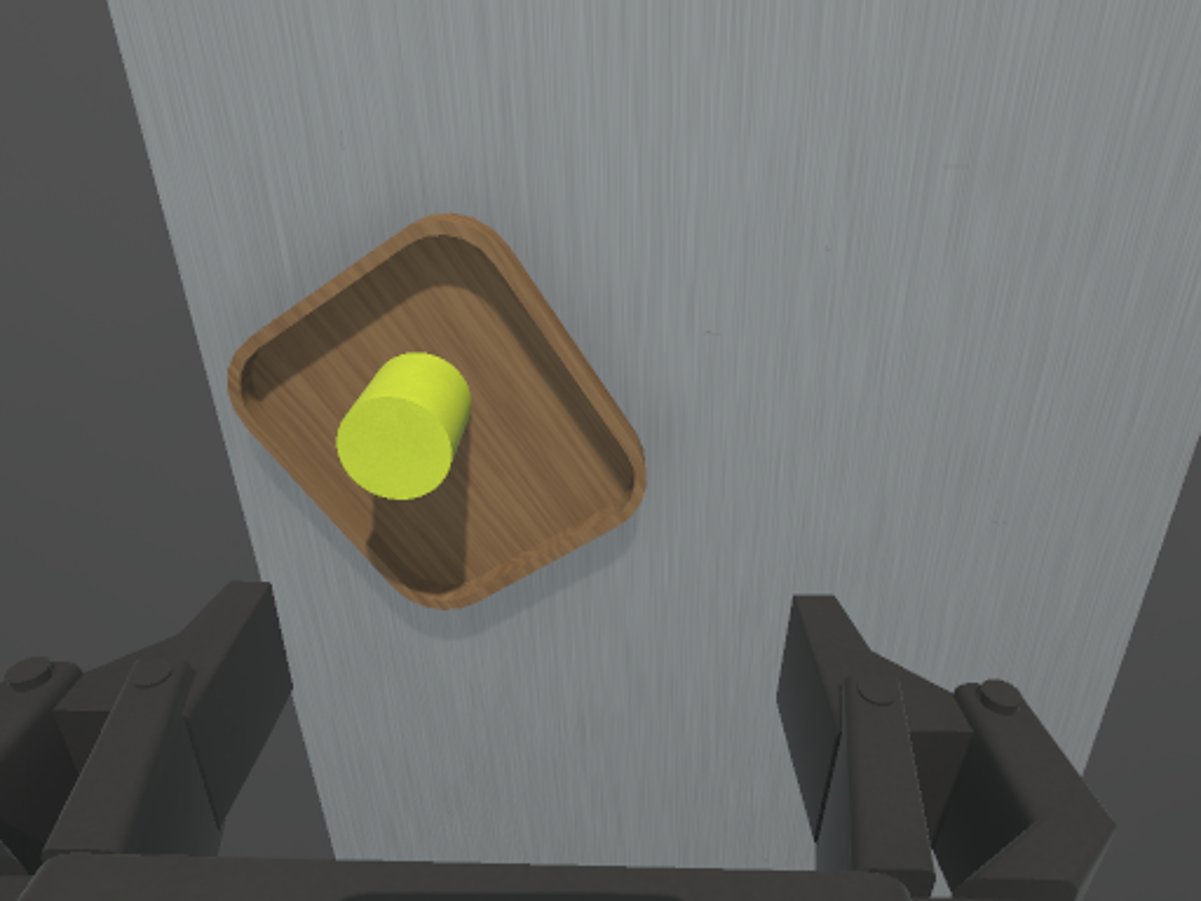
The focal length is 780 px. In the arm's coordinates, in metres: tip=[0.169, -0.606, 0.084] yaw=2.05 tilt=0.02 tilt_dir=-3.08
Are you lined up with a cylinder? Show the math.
Cylinder: at (404, 428)
Going straight down, the gripper lands at: (566, 373)
Gap right in the picture ≈ -0.039 m
Gap up in the picture ≈ -0.003 m
Picture right, in the arm's axes = (cos(yaw), sin(yaw)) = (cos(2.05), sin(2.05)) = (-0.461, 0.887)
Picture up, in the arm's axes = (-sin(yaw), cos(yaw)) = (-0.887, -0.461)
Move = gap right × picture right + gap up × picture up = -0.039 × (-0.461, 0.887) + (-0.003) × (-0.887, -0.461) = (0.021, -0.033) m
New position = tip + move = (0.169, -0.606) + (0.021, -0.033) = (0.190, -0.639) m
Distance to move = √(0.021² + (-0.033)²) = 0.039 m
Lined up (within 0.02 m)? 0.039 ≥ 0.02, so no
